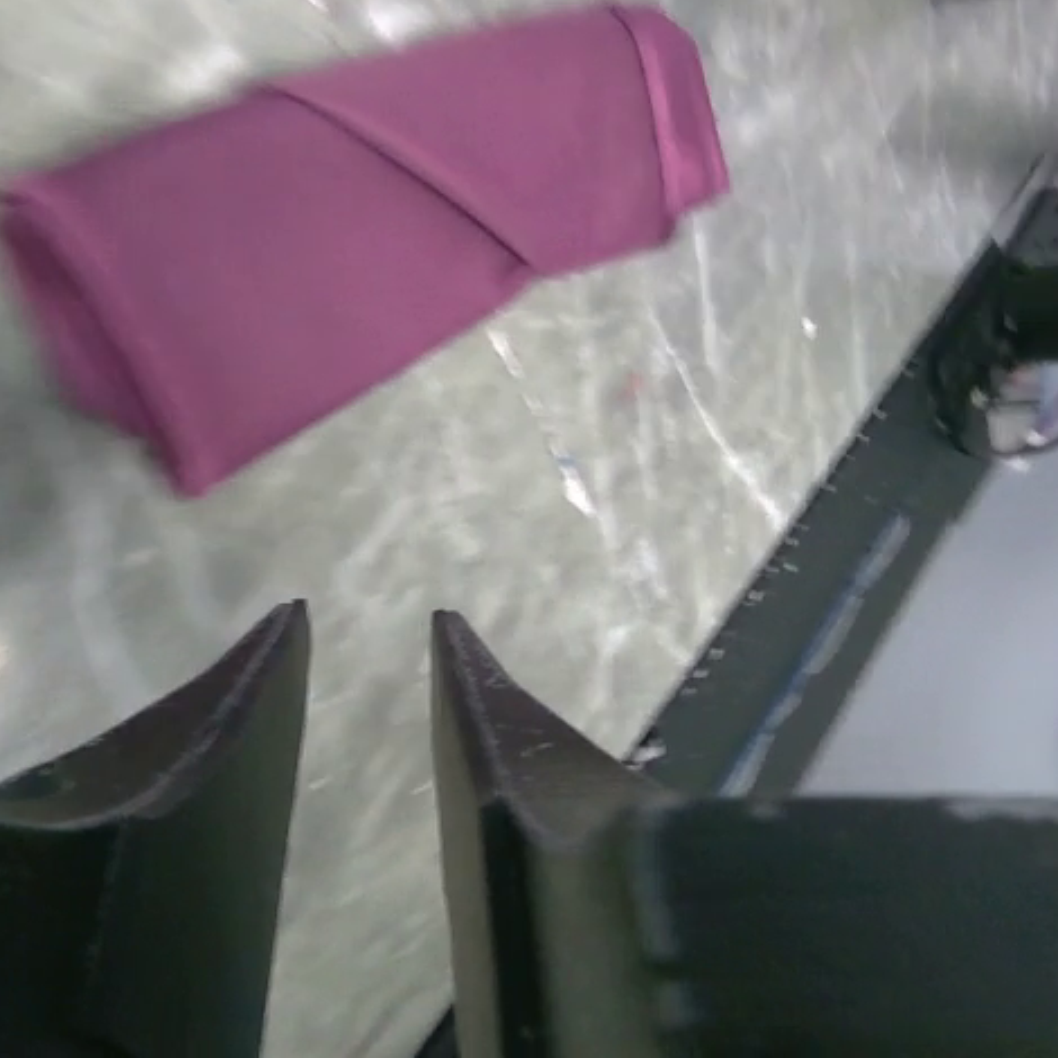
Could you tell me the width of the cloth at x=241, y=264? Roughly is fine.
Around 8 centimeters
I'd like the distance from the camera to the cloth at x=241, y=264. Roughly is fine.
Around 23 centimeters
